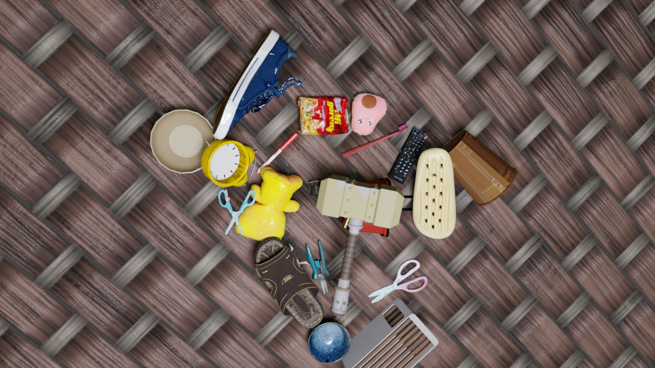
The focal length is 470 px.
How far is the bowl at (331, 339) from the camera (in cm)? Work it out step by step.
Edge pixels: (308, 342), (350, 342)
Actual size across the view: about 11.4 cm
Size in the image = 350 - 308 = 42 px
Distance from the camera = focal length * actual size / size in the image = 470 * 11.4 / 42 = 127.6 cm
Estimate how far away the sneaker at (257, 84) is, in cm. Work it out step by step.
Edge pixels: (284, 40), (215, 139)
Actual size across the view: about 28.7 cm
Size in the image = sqrt((284 - 215)^2 + (139 - 40)^2) = 121 px
Distance from the camera = focal length * actual size / size in the image = 470 * 28.7 / 121 = 111.5 cm
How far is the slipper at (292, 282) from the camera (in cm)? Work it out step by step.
Edge pixels: (261, 241), (316, 326)
Actual size across the view: about 25.2 cm
Size in the image = sqrt((316 - 261)^2 + (326 - 241)^2) = 101 px
Distance from the camera = focal length * actual size / size in the image = 470 * 25.2 / 101 = 117.3 cm
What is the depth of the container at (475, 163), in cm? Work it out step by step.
Edge pixels: (449, 140), (502, 193)
Actual size across the view: about 19.8 cm
Size in the image = sqrt((502 - 449)^2 + (193 - 140)^2) = 75 px
Distance from the camera = focal length * actual size / size in the image = 470 * 19.8 / 75 = 124.1 cm
